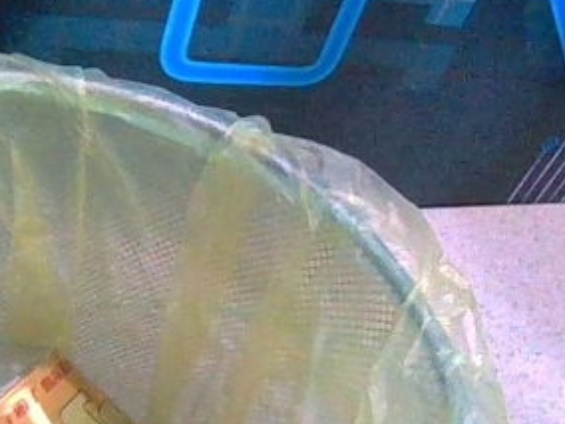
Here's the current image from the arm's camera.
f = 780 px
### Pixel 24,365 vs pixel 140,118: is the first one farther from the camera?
Yes.

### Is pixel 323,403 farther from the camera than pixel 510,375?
No.

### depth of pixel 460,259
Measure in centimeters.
Somewhere near 70.2 cm.

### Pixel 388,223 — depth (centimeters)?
28.3 cm from the camera.

